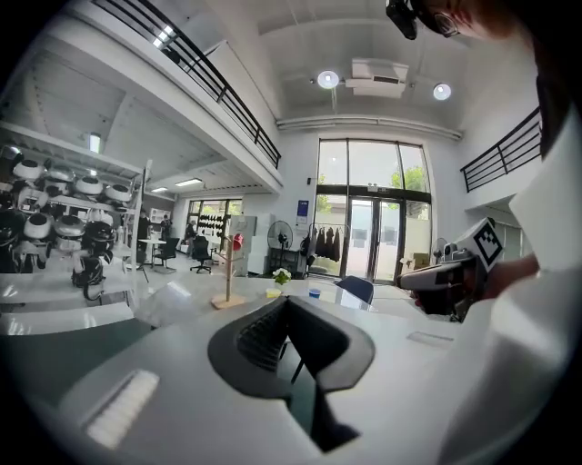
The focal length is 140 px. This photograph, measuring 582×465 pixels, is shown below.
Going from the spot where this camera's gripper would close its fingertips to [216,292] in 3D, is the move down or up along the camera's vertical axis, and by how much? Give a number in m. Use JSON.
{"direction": "down", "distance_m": 0.306}

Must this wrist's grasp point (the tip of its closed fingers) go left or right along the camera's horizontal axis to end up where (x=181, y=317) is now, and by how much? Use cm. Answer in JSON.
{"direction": "left", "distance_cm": 41.6}

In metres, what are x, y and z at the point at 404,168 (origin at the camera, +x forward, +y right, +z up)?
(3.265, 3.635, 1.900)

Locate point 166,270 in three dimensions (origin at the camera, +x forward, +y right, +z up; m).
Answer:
(3.027, -3.343, -1.137)

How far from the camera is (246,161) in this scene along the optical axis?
95.98 inches

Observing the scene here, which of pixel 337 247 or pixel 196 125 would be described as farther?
pixel 337 247

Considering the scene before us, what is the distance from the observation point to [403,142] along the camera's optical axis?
327.5 cm

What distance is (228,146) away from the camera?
6.361 ft

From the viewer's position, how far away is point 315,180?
386.9cm

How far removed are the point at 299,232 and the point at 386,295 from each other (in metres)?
2.735

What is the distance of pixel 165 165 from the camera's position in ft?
9.062

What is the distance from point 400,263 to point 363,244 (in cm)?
123.3

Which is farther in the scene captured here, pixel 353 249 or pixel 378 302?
pixel 353 249

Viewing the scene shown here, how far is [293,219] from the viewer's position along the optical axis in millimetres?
3931

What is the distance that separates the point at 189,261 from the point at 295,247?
3.838m

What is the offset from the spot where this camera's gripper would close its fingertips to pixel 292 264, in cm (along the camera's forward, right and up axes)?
(351.1, 14.4, -89.6)

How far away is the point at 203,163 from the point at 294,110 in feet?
11.946

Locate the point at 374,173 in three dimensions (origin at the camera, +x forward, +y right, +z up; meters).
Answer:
(3.582, 2.659, 1.728)

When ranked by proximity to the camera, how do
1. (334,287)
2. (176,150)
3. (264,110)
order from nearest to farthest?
(334,287) → (176,150) → (264,110)

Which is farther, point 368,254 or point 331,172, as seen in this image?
point 331,172

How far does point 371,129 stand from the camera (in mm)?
3375

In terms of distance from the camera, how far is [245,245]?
3.825 metres

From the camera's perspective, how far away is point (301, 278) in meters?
3.580

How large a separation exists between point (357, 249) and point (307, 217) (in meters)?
1.700

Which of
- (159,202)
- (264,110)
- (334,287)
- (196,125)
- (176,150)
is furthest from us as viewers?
(159,202)

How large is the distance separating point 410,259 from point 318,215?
107.96 inches

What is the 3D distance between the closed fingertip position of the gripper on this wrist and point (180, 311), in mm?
619
